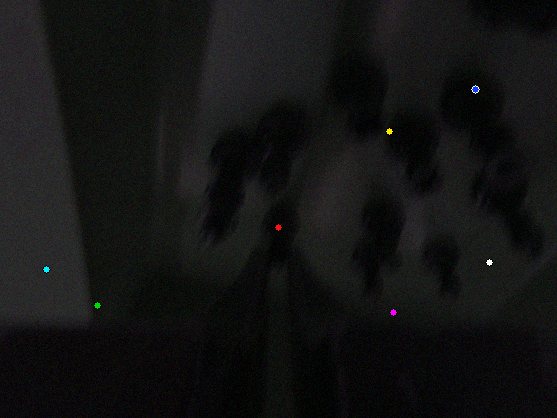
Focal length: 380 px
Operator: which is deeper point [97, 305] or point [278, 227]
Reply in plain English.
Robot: The farther one is point [278, 227].
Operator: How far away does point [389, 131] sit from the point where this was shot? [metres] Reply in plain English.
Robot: It's 0.133 m away.
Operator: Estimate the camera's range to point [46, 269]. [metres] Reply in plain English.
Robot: Roughly 0.210 m from the viewpoint.
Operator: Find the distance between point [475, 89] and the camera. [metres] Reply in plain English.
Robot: Depth: 0.115 m.
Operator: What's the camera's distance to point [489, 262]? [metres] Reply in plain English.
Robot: Point [489, 262] sits about 0.172 m away.
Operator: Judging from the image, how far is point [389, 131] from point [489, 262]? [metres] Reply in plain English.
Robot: ~0.088 m
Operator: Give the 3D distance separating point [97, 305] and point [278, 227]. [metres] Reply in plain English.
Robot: ~0.074 m
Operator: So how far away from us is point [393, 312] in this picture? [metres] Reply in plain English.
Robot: That's 0.203 m.
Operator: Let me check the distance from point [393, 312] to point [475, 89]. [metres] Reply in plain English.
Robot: I get 0.128 m.
